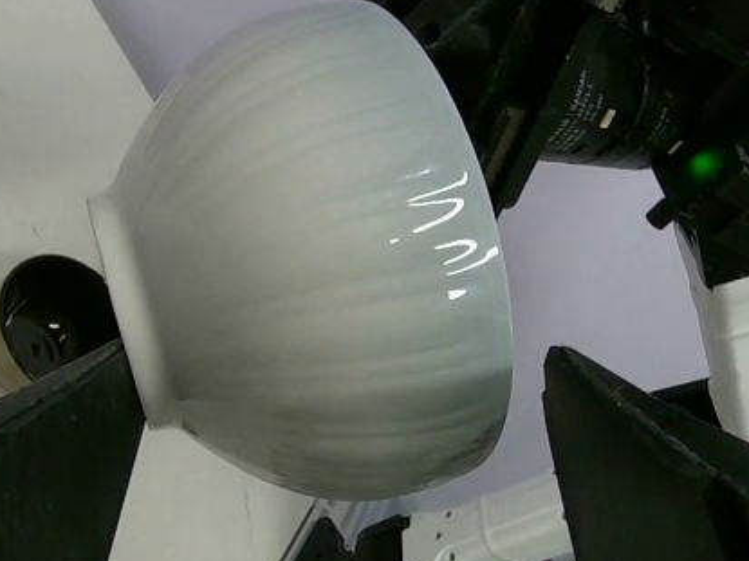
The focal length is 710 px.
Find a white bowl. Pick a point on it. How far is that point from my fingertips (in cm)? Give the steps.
Where the fingertips would meet: pixel (346, 357), depth ~ 14.9 cm
White bowl: pixel (307, 271), depth ~ 11.8 cm
Forward = object depth - fingertip depth = 11.8 - 14.9 = -3.1 cm
Right of the fingertips ~ -0.5 cm
Down from the fingertips ~ -1.8 cm
Total distance = sqrt(forward**2 + right**2 + down**2) = sqrt((-3.1)**2 + (-0.5)**2 + (-1.8)**2) = 3.6 cm
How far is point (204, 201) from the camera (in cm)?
12.3
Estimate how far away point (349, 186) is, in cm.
11.7
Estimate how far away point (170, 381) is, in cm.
13.5
